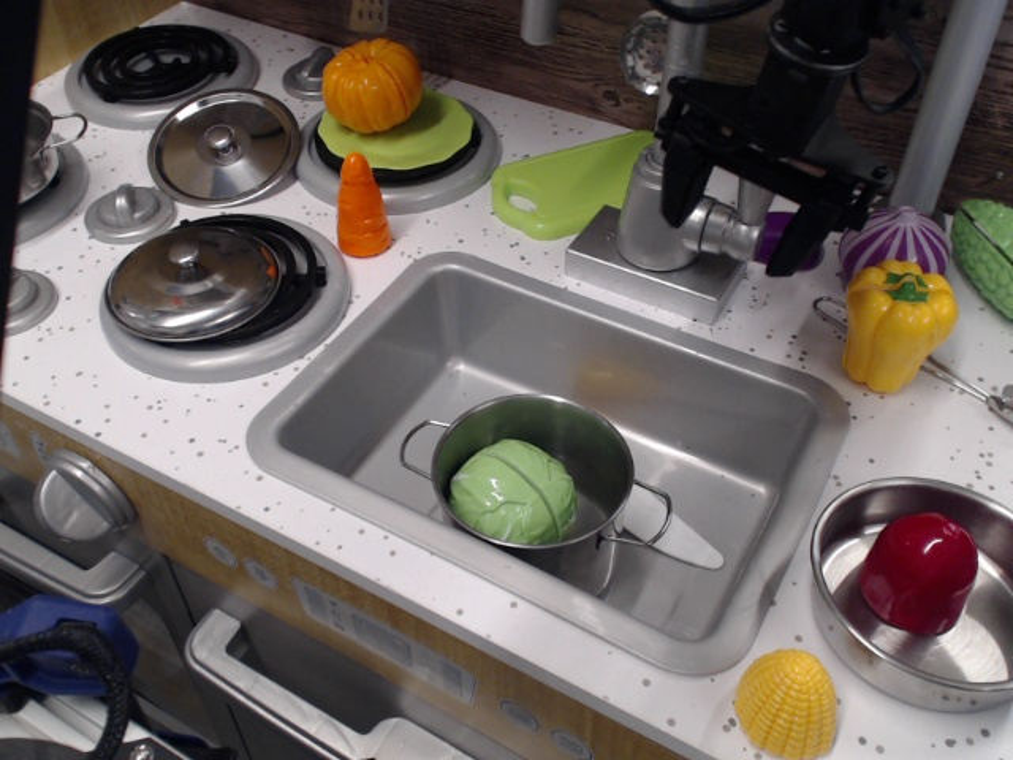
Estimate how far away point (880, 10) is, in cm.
34.3
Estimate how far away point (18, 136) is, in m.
0.139
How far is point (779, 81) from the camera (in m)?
0.383
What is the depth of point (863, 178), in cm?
39.7
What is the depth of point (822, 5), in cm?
35.3
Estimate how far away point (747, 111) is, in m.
0.401
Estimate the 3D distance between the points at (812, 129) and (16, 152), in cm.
32.9
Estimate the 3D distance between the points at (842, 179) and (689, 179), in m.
0.066
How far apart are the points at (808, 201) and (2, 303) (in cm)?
34.1
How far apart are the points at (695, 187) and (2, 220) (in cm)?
36.1
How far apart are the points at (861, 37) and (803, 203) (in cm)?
7.3
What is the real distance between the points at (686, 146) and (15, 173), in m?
0.331
